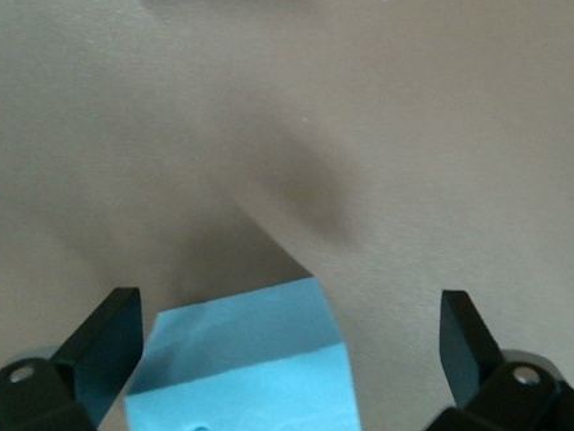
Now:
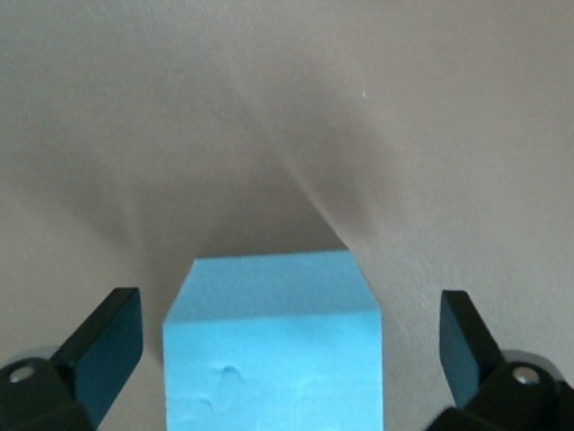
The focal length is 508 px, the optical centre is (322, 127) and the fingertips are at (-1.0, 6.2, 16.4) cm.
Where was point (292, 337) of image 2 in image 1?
[261, 383]
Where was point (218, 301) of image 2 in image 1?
[182, 357]
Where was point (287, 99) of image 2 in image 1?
[228, 136]
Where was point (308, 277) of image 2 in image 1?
[273, 315]
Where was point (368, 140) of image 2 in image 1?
[316, 163]
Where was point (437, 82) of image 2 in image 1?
[376, 96]
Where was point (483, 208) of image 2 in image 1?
[440, 212]
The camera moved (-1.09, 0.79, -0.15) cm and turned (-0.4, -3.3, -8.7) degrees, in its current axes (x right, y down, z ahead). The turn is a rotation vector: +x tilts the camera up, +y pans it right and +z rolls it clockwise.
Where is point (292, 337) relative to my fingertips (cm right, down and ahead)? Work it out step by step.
Match in image 1: (261, 383)
Lens distortion: small
Without the rotation = (261, 383) rotated by (0.4, 3.3, 8.7) degrees = (253, 367)
Shift in x = 253 - 292 = -39 px
Pixels from centre = 253 - 322 = -69 px
Depth = (focal length * move right - pixels from centre * move ahead) / shift = (508 * (-1.09) - (-69) * (-0.15)) / (-39) = (-553.72 - 10.35) / (-39) = -564.07 / (-39) = 14.5 cm
Right of the camera = (x - centre x) * depth / focal length = (292 - 322) * 14.5 / 508 = -0.9 cm
Down from the camera = (y - centre y) * depth / focal length = (337 - 127) * 14.5 / 508 = 6.0 cm
Offset = (right, down, depth) - fingertips = (-0.9, 6.0, 14.5) - (-1.0, 6.2, 16.4) = (0.1, -0.2, -1.9) cm
Between the fingers? yes
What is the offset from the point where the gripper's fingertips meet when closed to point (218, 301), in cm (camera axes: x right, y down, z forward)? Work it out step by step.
Match in image 1: (182, 357)
Lens distortion: small
Without the rotation = (182, 357) rotated by (0.4, 3.3, 8.7) degrees = (181, 328)
Shift in x = 181 - 218 = -37 px
Pixels from centre = 181 - 322 = -141 px
Depth = (focal length * move right - pixels from centre * move ahead) / shift = (508 * (-1.09) - (-141) * (-0.15)) / (-37) = (-553.72 - 21.15) / (-37) = -574.87 / (-37) = 15.5 cm
Right of the camera = (x - centre x) * depth / focal length = (218 - 322) * 15.5 / 508 = -3.2 cm
Down from the camera = (y - centre y) * depth / focal length = (301 - 127) * 15.5 / 508 = 5.3 cm
Offset = (right, down, depth) - fingertips = (-3.2, 5.3, 15.5) - (-1.0, 6.2, 16.4) = (-2.2, -0.9, -0.9) cm
Between the fingers? maybe
